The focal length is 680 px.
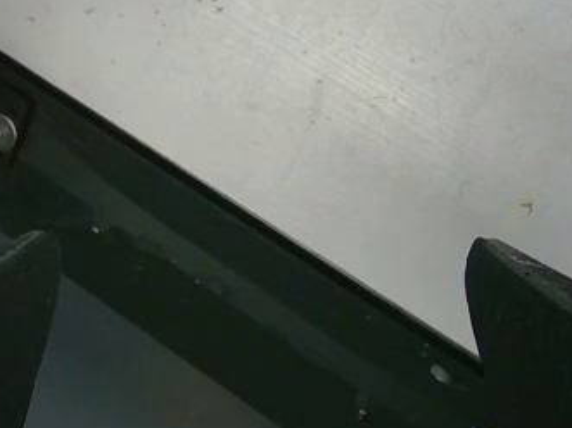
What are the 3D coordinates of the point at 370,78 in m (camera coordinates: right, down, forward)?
(0.053, -0.085, 0.421)

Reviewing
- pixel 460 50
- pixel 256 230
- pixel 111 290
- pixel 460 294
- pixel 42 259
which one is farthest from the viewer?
pixel 111 290

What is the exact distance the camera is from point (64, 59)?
19.34 inches

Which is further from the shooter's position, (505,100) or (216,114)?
(216,114)

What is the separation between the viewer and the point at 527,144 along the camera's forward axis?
0.40 meters

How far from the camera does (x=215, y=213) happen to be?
1.618ft

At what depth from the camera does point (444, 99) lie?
1.348 feet

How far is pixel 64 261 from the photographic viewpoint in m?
0.56

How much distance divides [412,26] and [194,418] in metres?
0.36

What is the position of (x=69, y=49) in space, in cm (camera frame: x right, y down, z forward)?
(-15.8, -12.1, 48.7)

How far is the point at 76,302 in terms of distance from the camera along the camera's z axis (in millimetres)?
567

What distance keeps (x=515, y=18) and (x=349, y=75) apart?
0.339ft

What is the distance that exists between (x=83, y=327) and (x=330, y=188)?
0.842 ft

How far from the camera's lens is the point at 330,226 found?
1.531 ft

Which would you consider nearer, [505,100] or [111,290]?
[505,100]

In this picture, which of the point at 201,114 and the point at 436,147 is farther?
the point at 201,114

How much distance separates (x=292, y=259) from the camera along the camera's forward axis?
0.48 meters

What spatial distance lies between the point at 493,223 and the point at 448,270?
0.04 m

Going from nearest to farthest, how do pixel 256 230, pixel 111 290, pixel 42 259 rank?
pixel 42 259 < pixel 256 230 < pixel 111 290

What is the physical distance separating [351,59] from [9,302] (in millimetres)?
332

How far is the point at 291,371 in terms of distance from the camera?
518 millimetres

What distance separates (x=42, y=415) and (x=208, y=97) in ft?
1.17

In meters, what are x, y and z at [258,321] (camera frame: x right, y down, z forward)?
(-0.021, 0.079, 0.512)
